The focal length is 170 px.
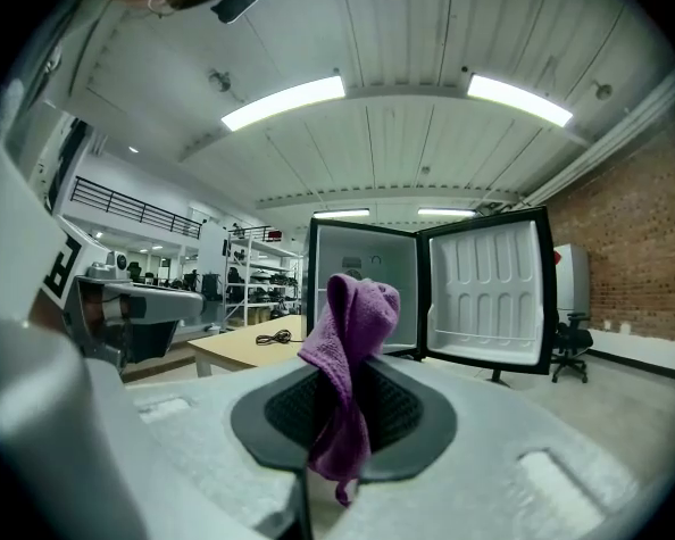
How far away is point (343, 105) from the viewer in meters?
1.328

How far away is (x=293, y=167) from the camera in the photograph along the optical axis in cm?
240.3

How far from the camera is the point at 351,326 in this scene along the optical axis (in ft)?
0.303

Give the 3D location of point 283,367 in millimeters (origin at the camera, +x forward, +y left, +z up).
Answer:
(78, 27, -48)

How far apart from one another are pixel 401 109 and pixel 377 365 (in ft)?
7.176

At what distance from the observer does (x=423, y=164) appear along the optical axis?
2.113 metres

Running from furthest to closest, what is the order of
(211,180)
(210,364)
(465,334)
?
(211,180), (210,364), (465,334)

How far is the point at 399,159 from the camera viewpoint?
6.900ft

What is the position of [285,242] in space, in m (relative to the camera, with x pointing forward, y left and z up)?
(4.507, 1.389, 0.725)

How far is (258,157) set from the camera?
2116 mm

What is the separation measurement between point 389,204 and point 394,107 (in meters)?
2.090

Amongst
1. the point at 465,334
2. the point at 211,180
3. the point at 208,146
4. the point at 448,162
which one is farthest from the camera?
the point at 211,180

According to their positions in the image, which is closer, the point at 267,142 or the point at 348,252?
the point at 348,252

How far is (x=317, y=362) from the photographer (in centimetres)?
8.1

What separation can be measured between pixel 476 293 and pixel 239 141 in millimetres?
2766

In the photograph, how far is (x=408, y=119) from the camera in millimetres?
1423

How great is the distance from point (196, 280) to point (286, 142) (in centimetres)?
351.7

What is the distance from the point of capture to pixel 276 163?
7.454 feet

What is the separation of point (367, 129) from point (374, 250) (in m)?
1.768

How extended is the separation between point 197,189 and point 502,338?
4.382 metres

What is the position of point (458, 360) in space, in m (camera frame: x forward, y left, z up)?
(0.404, -0.349, -0.270)

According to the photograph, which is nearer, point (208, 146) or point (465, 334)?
point (465, 334)
